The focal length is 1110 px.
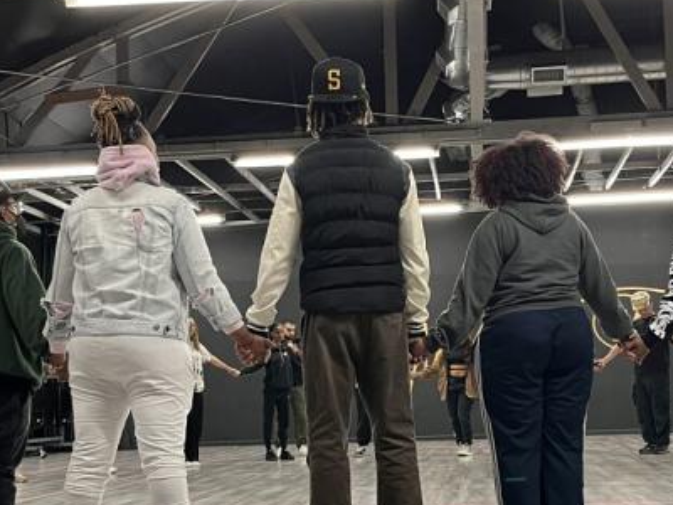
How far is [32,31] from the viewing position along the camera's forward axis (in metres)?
11.2

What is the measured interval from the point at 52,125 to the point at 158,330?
10440mm

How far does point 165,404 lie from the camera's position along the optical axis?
3376 millimetres

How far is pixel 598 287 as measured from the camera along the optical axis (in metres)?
3.84

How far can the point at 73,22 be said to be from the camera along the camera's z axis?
1144 centimetres

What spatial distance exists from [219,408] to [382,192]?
14433 millimetres

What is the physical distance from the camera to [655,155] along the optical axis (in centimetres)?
1542

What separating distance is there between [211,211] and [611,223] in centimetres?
606

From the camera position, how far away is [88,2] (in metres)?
7.56

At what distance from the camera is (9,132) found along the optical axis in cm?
1291

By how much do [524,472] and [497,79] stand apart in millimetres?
8737

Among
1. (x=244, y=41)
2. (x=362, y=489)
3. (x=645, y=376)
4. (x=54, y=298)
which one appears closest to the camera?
(x=54, y=298)

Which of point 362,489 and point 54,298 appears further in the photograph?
point 362,489

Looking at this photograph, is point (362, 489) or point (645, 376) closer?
point (362, 489)

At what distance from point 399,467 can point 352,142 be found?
3.49 feet

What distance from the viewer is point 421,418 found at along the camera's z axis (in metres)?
16.9

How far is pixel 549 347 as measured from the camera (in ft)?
12.0

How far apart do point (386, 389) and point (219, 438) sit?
47.3 feet

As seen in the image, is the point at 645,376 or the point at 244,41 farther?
the point at 244,41

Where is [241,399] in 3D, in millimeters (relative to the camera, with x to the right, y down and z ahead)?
(-1497, 2337, 17498)

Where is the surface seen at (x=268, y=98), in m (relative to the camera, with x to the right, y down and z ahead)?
(-0.82, -1.84, 13.72)

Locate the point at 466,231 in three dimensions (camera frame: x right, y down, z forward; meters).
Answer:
(2.00, -0.30, 17.06)

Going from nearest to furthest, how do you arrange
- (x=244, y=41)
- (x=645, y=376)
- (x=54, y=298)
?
(x=54, y=298) → (x=645, y=376) → (x=244, y=41)
